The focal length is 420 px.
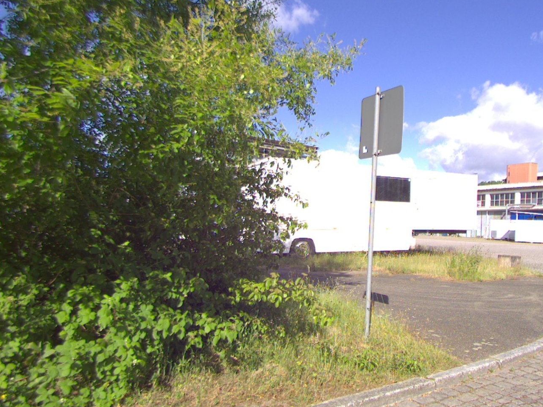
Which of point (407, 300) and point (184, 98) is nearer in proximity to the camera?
point (184, 98)

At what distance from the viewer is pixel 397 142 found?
15.5ft

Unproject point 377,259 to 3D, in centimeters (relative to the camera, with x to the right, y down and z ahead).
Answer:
(372, 189, 1429)

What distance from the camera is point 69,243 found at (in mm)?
4054

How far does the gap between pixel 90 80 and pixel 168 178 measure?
40.5 inches

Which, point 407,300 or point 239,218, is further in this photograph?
point 407,300

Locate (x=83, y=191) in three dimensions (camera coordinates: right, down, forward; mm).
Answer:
(-1937, -114, 4579)

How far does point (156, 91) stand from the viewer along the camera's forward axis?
10.1 ft

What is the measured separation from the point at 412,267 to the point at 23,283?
447 inches

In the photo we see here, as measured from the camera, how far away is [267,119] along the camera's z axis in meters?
2.60

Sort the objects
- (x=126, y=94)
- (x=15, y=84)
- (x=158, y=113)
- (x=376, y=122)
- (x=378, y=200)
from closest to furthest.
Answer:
(x=15, y=84) < (x=126, y=94) < (x=158, y=113) < (x=376, y=122) < (x=378, y=200)

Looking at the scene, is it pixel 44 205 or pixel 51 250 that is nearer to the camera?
pixel 44 205

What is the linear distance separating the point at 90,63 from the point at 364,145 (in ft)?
12.2

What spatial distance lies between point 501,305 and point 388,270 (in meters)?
5.05

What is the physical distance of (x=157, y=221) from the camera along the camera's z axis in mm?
4982

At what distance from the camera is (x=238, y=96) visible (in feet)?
9.69

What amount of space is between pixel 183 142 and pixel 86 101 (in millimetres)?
688

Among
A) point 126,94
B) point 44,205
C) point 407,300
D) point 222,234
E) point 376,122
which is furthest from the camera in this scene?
point 407,300

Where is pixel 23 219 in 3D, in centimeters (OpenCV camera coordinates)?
(-214, 14, 386)

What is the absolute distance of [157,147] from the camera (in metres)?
2.97

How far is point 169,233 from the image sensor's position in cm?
469

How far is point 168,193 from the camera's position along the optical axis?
318 cm

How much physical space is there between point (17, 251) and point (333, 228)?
12.8m
